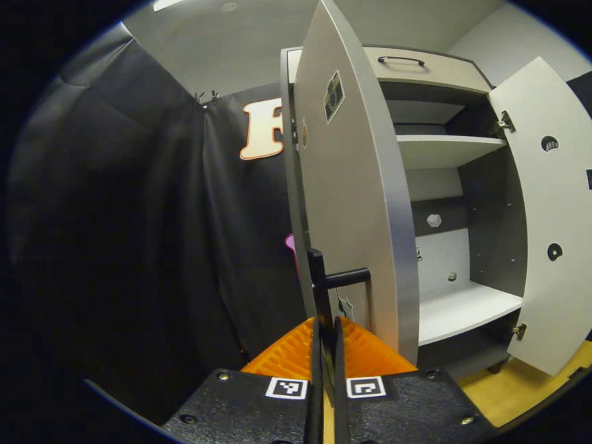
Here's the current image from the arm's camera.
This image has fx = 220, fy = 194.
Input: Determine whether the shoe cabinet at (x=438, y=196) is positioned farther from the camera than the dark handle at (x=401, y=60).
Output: Yep
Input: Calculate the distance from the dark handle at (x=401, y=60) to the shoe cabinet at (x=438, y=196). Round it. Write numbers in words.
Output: Forty-five centimetres
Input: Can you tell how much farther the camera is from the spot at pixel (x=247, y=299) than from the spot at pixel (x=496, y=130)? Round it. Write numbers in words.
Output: Forty-seven centimetres
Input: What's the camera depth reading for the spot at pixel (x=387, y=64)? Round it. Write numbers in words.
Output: Thirty-one centimetres
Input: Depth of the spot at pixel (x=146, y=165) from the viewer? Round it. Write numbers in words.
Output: Fifty centimetres
